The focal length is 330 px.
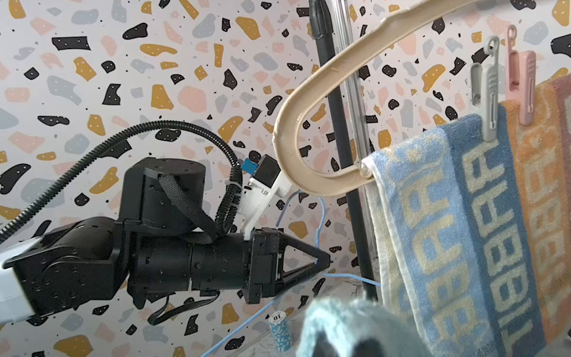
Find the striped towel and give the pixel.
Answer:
[489, 234]

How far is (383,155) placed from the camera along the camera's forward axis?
0.649 ft

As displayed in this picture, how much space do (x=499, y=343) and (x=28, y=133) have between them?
77.3cm

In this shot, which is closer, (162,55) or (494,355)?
(494,355)

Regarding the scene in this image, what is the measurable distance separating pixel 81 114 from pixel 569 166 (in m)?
0.78

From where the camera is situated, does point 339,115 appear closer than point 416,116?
Yes

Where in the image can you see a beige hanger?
(388,26)

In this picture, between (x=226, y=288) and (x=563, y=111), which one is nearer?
(x=563, y=111)

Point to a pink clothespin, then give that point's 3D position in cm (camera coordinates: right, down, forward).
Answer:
(522,83), at (19.5, -7.2, 23.3)

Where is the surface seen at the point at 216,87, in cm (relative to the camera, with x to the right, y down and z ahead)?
(-15.2, -20.0, 78.2)

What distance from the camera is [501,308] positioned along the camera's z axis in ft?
0.81

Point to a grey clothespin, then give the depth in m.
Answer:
[485, 93], 0.214 m

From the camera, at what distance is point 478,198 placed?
225 millimetres

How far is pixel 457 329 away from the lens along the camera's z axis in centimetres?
22.9

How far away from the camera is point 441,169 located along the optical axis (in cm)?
21.0

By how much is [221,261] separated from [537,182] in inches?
12.21

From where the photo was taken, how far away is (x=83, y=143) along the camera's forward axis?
702mm

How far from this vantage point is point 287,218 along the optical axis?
903 millimetres

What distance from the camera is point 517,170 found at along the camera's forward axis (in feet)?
0.78

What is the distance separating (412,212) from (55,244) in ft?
1.11

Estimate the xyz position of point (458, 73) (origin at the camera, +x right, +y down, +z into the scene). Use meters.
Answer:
(0.359, -0.204, 0.612)
